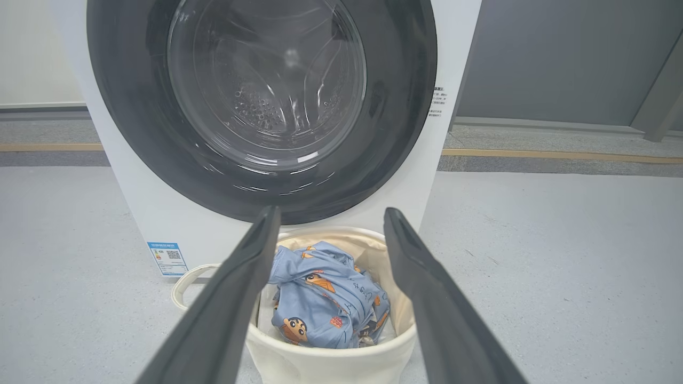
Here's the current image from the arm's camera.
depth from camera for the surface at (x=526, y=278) About 78.2 cm.
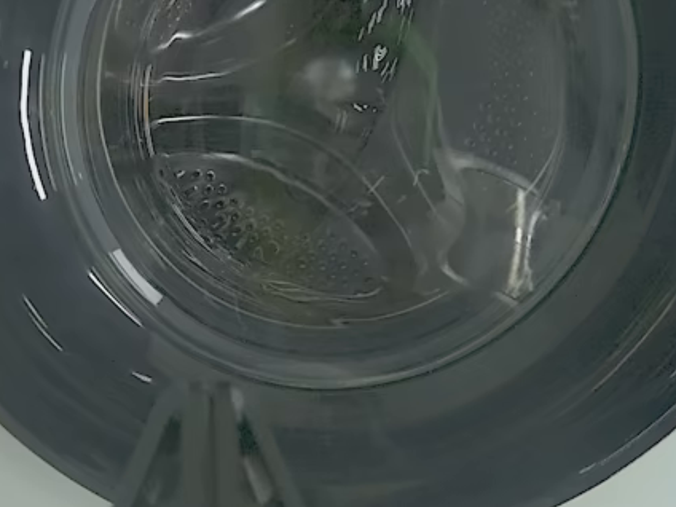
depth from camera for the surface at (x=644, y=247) About 45.2 cm.
